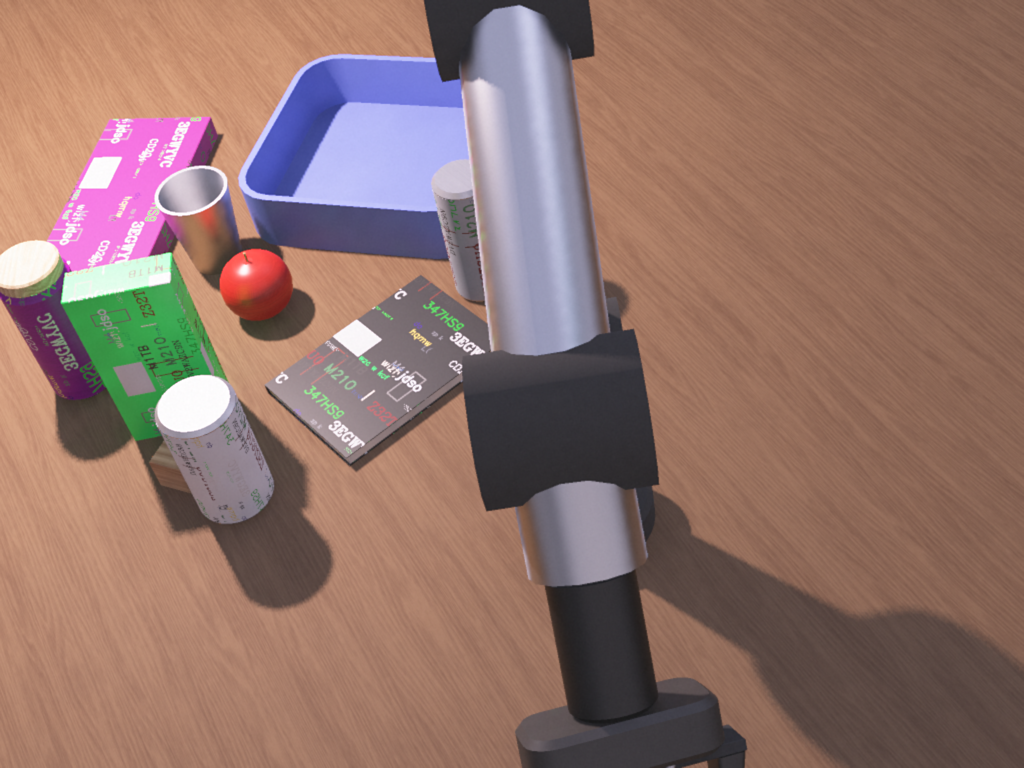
Which of these two is further from the camera: the bin at (357, 157), the spot at pixel (782, 508)? Return JSON.
Answer:
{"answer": "bin at (357, 157)"}
From where the camera is, is the cup at (205, 226) the more distant one compared to the spot at pixel (239, 418)? Return JSON.
Answer:
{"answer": true}
Please tell me the depth of the box at (126, 190) as seen from the camera. Give it in millimeters. Return JSON.
Answer:
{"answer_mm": 1475}
I'm trying to figure out if the spot at pixel (691, 537) or the spot at pixel (294, 106) is closer to the camera. Which? Return JSON.
Answer:
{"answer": "spot at pixel (691, 537)"}
Please tell me the depth of the jar at (47, 318) as seen from the camera. Give it in millimeters. Return JSON.
Answer:
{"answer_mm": 1235}
